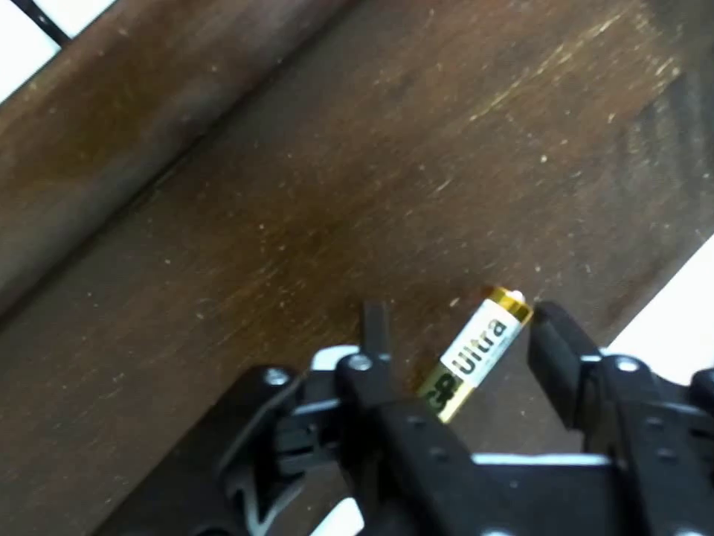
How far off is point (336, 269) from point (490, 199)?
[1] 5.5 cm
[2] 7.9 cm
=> 1
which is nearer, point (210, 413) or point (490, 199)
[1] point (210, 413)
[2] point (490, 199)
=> 1
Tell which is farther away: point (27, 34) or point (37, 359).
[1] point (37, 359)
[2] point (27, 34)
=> 2
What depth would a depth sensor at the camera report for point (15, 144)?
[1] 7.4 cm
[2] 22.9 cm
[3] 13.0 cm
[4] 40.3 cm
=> 3
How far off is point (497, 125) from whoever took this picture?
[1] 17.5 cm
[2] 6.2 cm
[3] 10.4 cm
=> 1
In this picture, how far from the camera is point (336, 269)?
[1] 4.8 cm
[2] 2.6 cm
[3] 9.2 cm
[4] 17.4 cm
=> 4
